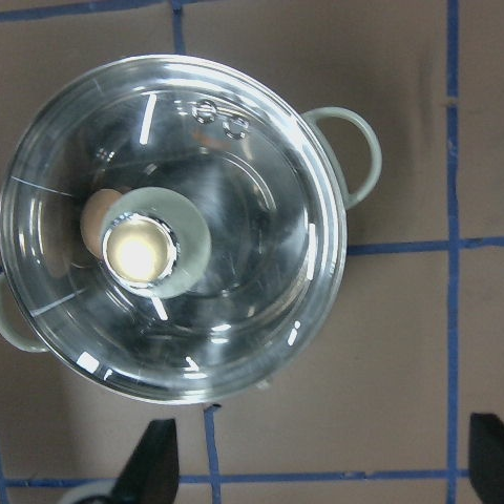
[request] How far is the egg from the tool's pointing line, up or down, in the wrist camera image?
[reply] up: 60 mm
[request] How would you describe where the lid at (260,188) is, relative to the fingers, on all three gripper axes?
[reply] left: 31 mm, up: 83 mm, forward: 241 mm
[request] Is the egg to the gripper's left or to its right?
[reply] left
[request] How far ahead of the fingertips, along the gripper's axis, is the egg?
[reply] 234 mm
